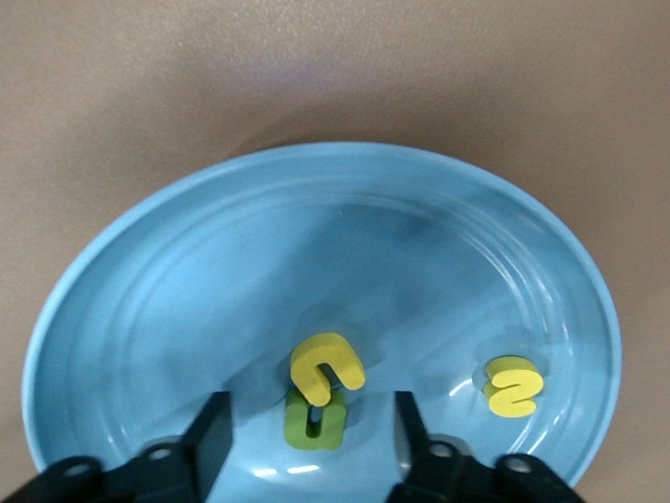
[request] Compute the norm of the vector from point (138, 103) to point (428, 383). In metres, please. Format: JSON
[reply] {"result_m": 0.141}
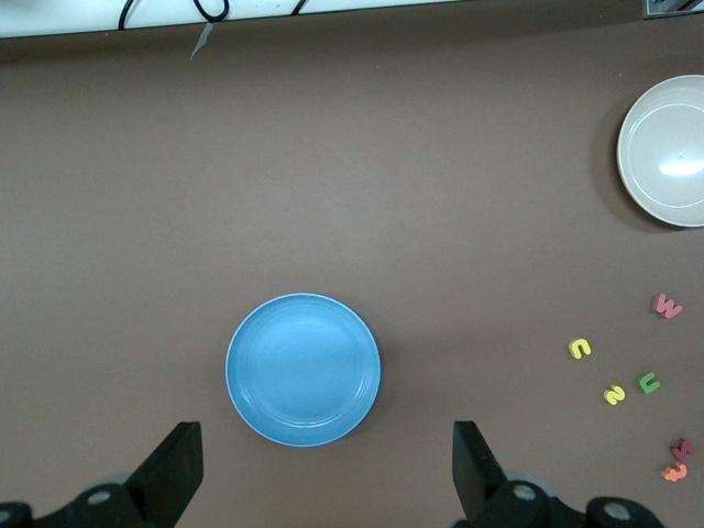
[request] Compute the norm of the vector from point (675, 39) to point (227, 195). In metres, please. Format: JSON
[reply] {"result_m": 0.639}
